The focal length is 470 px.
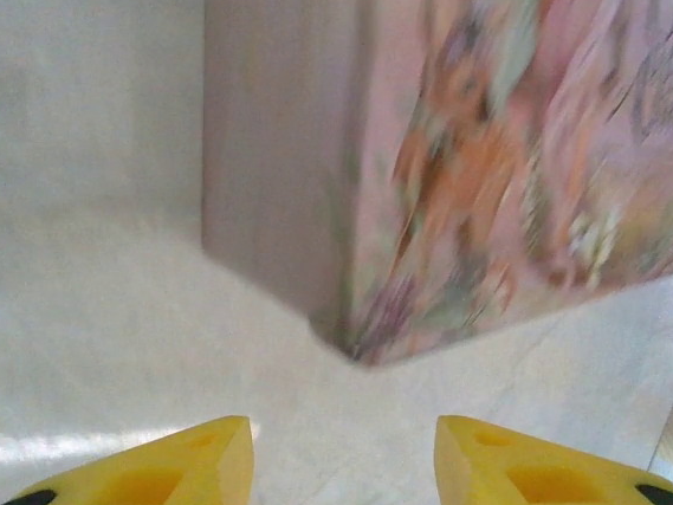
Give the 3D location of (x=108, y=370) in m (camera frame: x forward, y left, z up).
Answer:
(0.159, 0.079, -0.041)

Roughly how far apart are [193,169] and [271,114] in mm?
53

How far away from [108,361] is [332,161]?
0.112 metres

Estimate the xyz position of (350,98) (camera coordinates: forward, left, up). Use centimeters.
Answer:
(9.5, -0.3, 3.1)

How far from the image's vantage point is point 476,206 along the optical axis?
0.391 ft

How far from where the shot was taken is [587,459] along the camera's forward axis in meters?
0.069

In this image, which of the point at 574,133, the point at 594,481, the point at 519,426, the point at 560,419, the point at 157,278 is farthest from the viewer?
the point at 560,419

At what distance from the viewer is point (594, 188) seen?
0.521 feet

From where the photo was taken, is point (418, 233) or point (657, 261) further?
point (657, 261)

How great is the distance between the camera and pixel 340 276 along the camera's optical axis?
0.334ft

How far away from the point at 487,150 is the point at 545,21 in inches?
1.43

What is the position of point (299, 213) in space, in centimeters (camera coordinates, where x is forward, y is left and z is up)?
(11.2, 0.9, 0.9)

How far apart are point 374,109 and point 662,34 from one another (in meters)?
0.134

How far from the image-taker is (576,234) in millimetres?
159

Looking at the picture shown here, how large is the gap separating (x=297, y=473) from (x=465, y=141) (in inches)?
7.34

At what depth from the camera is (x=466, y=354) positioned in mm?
291

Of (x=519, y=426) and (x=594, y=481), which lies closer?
(x=594, y=481)

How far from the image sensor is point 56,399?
0.495 ft

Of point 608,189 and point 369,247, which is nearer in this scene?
point 369,247

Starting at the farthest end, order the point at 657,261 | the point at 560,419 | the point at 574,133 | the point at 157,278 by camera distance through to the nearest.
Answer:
the point at 560,419 → the point at 657,261 → the point at 157,278 → the point at 574,133

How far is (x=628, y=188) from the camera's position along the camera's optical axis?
0.575 feet

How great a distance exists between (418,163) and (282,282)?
0.048 m

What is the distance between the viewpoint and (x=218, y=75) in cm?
14.5
